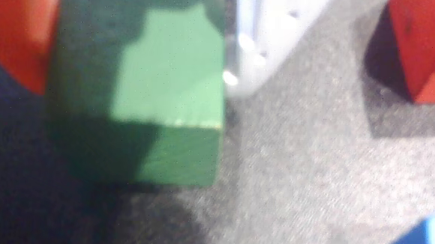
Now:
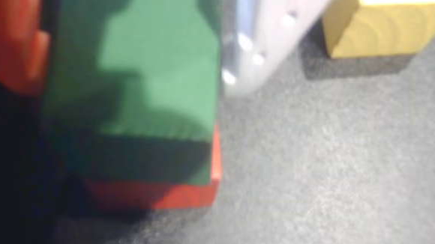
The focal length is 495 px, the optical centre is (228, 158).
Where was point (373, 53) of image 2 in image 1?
out of view
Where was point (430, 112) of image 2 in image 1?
out of view
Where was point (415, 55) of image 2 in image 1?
out of view
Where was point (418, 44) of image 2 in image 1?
out of view
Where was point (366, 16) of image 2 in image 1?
out of view
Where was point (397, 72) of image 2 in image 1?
out of view
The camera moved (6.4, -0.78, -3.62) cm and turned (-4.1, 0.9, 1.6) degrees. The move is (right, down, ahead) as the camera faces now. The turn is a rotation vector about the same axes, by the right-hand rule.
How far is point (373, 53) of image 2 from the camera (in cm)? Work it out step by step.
Match in image 1: out of view, so can't triangulate
Estimated depth ≈ 18.1 cm
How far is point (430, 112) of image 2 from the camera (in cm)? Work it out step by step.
Match in image 1: out of view, so can't triangulate
Estimated depth ≈ 17.9 cm
